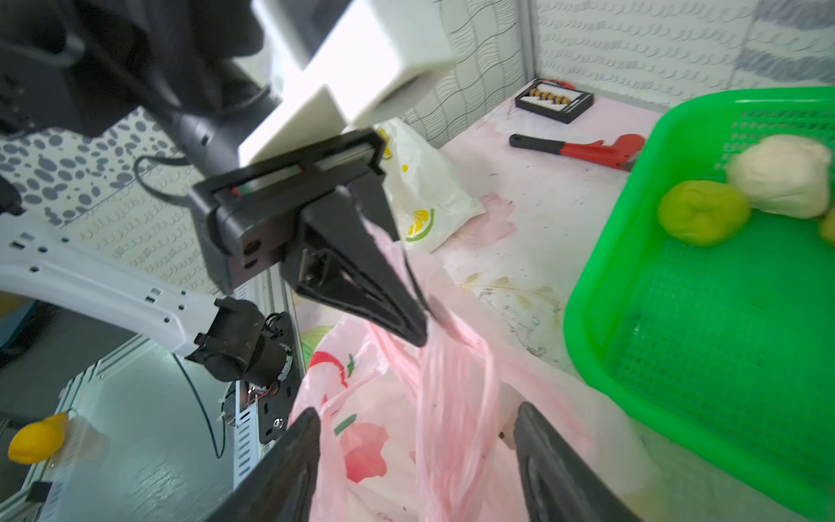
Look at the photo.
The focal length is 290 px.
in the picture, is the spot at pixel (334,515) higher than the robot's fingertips no
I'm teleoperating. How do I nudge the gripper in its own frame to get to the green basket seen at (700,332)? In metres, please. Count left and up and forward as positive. [-0.288, -0.109, 0.171]
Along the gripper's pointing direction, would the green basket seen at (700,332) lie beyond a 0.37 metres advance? no
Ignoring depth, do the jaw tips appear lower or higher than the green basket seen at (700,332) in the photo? lower
